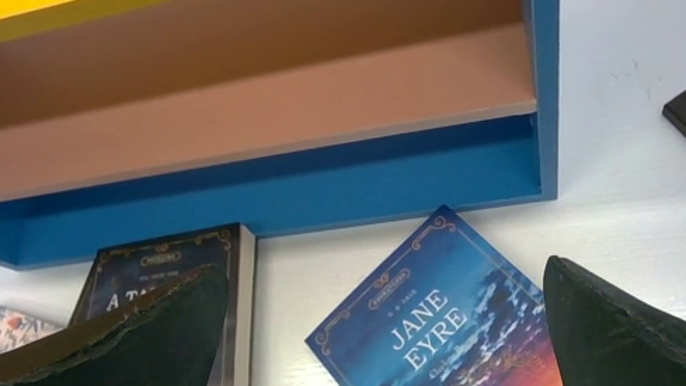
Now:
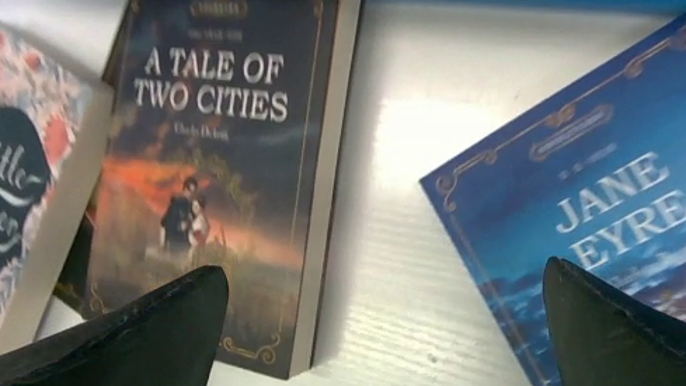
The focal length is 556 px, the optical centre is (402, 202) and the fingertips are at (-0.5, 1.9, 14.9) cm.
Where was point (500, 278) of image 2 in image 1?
out of view
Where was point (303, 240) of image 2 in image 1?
out of view
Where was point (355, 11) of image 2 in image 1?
[252, 245]
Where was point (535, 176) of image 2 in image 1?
[374, 319]
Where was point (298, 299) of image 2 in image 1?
out of view
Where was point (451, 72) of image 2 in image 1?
[314, 273]
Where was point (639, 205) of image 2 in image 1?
[436, 321]
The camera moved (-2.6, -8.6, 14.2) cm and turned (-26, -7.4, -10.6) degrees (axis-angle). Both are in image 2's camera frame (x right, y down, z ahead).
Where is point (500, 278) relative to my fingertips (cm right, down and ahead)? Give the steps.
Same point in image 1: out of view, so can't triangulate
Depth ≈ 25.4 cm
Right of the camera = (x − centre x) × depth ÷ focal length = (500 − 402) × 25.4 ÷ 556 = 4.5 cm
Down from the camera = (y − centre y) × depth ÷ focal length = (278 − 202) × 25.4 ÷ 556 = 3.5 cm
From the fingertips = (right, down, depth) − fingertips = (4.5, 3.5, 25.4) − (-0.5, 1.9, 14.9) = (5.0, 1.6, 10.5) cm
Between the fingers? no
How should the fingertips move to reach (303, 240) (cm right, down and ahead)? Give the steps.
Same point in image 1: out of view, so can't triangulate
Depth ≈ 27.8 cm
Right of the camera = (x − centre x) × depth ÷ focal length = (303 − 402) × 27.8 ÷ 556 = -5.0 cm
Down from the camera = (y − centre y) × depth ÷ focal length = (240 − 202) × 27.8 ÷ 556 = 1.9 cm
From the fingertips = (right, down, depth) − fingertips = (-5.0, 1.9, 27.8) − (-0.5, 1.9, 14.9) = (-4.5, 0.0, 12.9) cm
Between the fingers? no
